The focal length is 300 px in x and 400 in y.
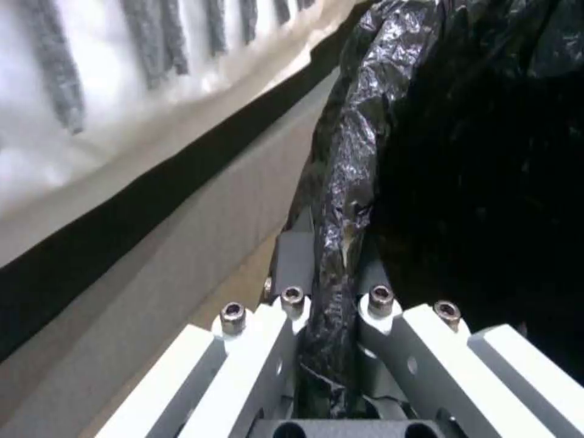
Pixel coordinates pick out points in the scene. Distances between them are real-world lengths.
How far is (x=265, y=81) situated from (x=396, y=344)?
0.34m

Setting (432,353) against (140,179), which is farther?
(140,179)

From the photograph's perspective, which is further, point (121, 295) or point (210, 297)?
point (210, 297)

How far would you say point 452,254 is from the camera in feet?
0.70

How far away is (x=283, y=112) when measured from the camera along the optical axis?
22.32 inches

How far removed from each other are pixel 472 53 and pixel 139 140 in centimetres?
22.5

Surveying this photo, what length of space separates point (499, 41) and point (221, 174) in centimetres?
36.3

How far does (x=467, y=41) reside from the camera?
14.1 cm

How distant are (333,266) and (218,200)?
1.248 feet

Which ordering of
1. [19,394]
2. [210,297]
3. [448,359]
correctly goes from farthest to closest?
[210,297], [19,394], [448,359]

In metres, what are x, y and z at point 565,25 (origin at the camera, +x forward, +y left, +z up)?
(0.143, -0.131, 0.070)

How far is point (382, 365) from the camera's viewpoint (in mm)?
94

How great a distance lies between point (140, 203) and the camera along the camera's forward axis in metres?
0.31

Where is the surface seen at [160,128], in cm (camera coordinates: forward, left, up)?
(24.2, 10.9, 5.6)

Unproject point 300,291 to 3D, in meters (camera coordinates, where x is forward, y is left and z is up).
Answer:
(0.100, -0.002, -0.018)

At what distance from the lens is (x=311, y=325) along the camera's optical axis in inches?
3.80

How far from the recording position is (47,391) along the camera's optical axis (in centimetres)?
31.3

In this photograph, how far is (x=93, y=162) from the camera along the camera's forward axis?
0.649 feet

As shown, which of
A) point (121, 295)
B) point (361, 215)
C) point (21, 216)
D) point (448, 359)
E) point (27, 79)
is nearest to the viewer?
point (448, 359)

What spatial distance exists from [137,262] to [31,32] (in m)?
0.25

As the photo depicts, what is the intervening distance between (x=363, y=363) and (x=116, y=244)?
28.6 centimetres

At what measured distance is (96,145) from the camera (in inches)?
7.61

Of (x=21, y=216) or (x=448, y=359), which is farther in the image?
(x=21, y=216)
